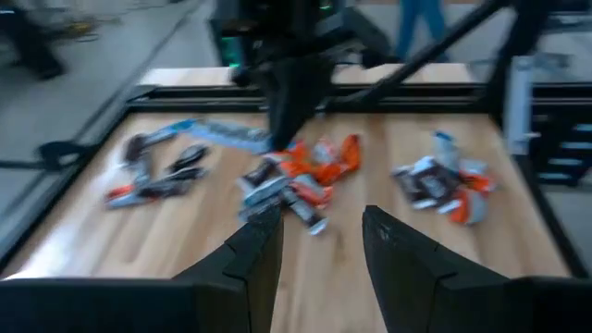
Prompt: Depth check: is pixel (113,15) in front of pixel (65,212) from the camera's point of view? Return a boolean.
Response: false

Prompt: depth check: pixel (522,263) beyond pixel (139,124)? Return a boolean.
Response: false

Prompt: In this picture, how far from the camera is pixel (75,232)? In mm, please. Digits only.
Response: 450

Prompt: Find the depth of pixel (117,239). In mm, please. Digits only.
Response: 435

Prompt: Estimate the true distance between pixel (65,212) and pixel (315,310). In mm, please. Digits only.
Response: 429

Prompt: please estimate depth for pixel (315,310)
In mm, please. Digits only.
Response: 343

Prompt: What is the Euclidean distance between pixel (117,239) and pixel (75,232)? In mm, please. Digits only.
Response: 76

